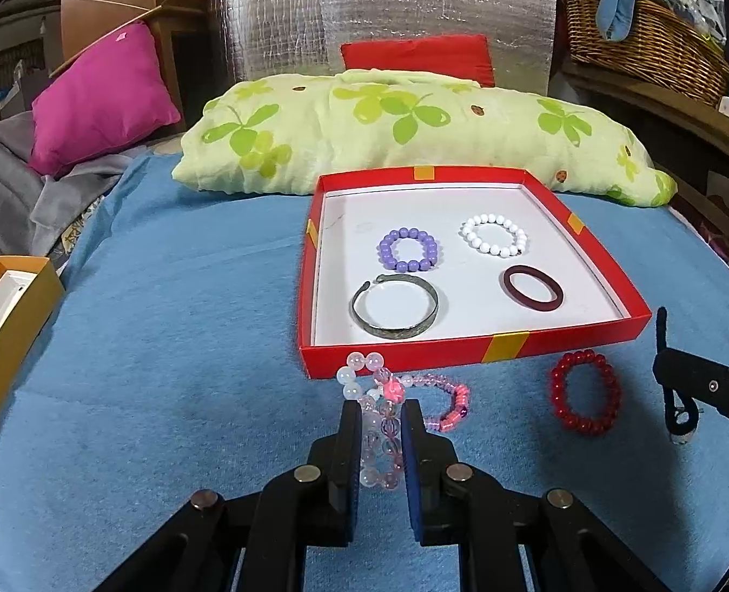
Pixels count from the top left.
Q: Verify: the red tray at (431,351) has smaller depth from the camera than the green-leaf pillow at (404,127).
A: yes
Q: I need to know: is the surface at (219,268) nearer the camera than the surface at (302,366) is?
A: no
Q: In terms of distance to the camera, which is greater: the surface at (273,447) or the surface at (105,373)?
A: The surface at (105,373) is more distant.
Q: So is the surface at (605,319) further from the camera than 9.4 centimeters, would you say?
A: yes
